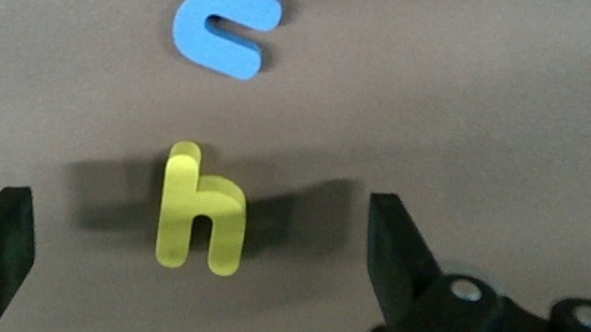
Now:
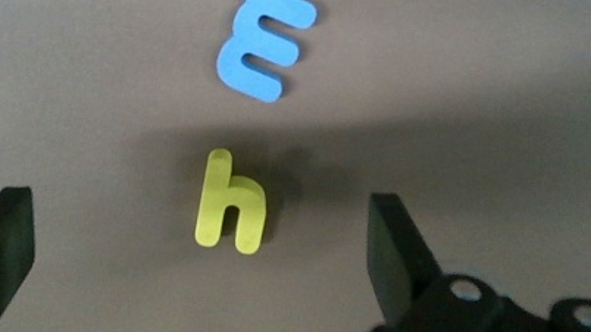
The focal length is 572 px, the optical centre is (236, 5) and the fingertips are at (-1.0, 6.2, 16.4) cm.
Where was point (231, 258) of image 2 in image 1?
[203, 282]
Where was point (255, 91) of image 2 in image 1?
[225, 66]
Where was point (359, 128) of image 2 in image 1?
[362, 111]
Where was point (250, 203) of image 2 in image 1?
[225, 211]
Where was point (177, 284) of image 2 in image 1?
[138, 317]
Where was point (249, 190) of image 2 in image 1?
[223, 194]
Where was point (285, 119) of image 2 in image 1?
[266, 102]
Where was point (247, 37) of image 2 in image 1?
out of view
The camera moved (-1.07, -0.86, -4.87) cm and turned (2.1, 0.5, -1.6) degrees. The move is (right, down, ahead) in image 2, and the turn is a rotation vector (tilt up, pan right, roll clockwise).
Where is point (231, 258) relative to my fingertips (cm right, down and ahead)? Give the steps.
Same point in image 1: (203, 282)
Lens distortion: small
With the camera's turn undone = (203, 282) rotated by (-2.1, -0.5, 1.6) degrees = (189, 307)
Shift in y = 307 − 258 = 49 px
Pixels from centre = 307 − 5 = 302 px
Depth = (focal length × move down − pixels from centre × move ahead) ÷ shift = (572 × (-0.86) − 302 × (-4.87)) ÷ 49 = (-491.92 − (-1470.74)) ÷ 49 = 978.82 ÷ 49 = 20.0 cm
Right of the camera = (x − centre x) × depth ÷ focal length = (231 − 236) × 20.0 ÷ 572 = -0.2 cm
Down from the camera = (y − centre y) × depth ÷ focal length = (258 − 5) × 20.0 ÷ 572 = 8.8 cm
Offset = (right, down, depth) − fingertips = (-0.2, 8.8, 20.0) − (-1.0, 6.2, 16.4) = (0.8, 2.6, 3.6) cm
Would closing now pinch that exact spot? no
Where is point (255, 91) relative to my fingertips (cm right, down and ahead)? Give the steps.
Same point in image 1: (225, 66)
Lens distortion: small
With the camera's turn undone = (225, 66) rotated by (-2.1, -0.5, 1.6) degrees = (218, 87)
Shift in x = 218 − 255 = -37 px
Pixels from centre = 218 − 236 = -18 px
Depth = (focal length × move right − pixels from centre × move ahead) ÷ shift = (572 × (-1.07) − (-18) × (-4.87)) ÷ (-37) = (-612.04 − 87.66) ÷ (-37) = -699.7 ÷ (-37) = 18.9 cm
Right of the camera = (x − centre x) × depth ÷ focal length = (255 − 236) × 18.9 ÷ 572 = 0.6 cm
Down from the camera = (y − centre y) × depth ÷ focal length = (91 − 5) × 18.9 ÷ 572 = 2.8 cm
Offset = (right, down, depth) − fingertips = (0.6, 2.8, 18.9) − (-1.0, 6.2, 16.4) = (1.6, -3.4, 2.5) cm
Would closing now pinch that exact spot? no
